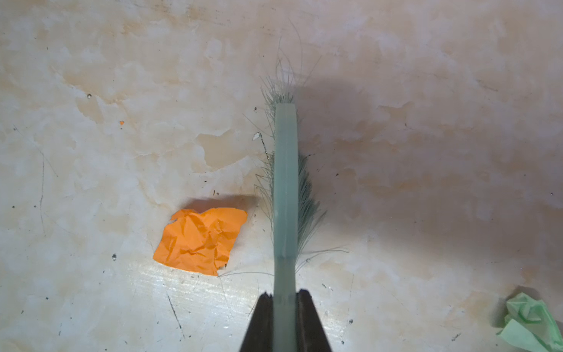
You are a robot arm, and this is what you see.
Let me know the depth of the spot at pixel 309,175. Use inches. 8.1 in, roughly.
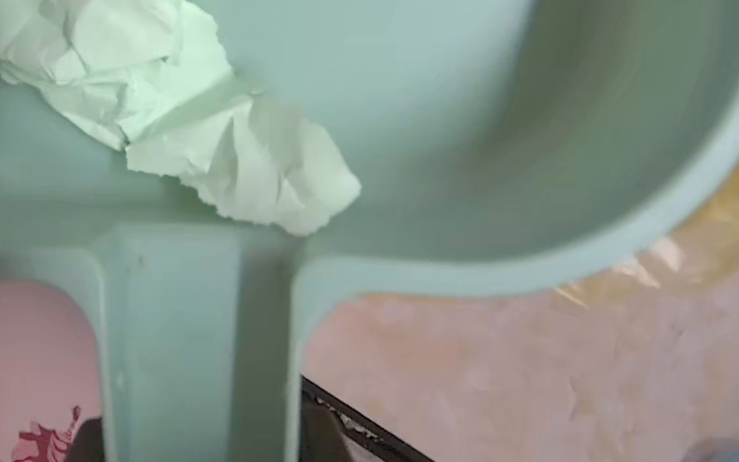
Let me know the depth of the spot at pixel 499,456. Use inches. 18.5 in, roughly.
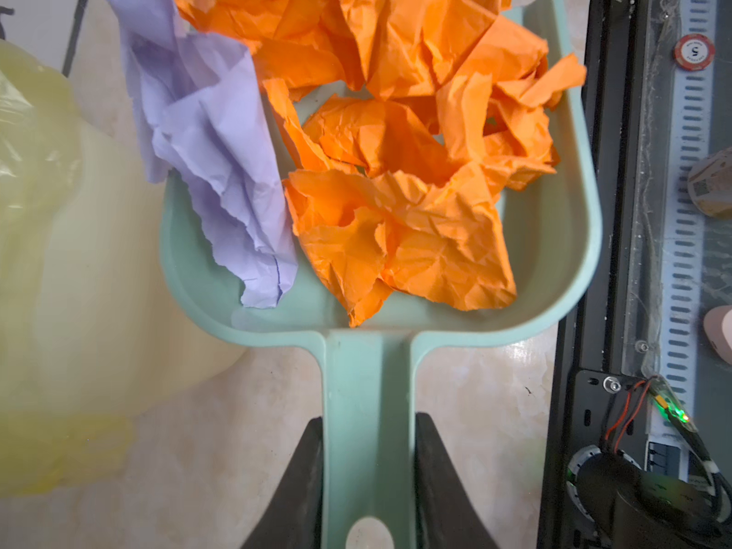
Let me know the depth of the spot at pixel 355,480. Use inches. 3.1 in, roughly.
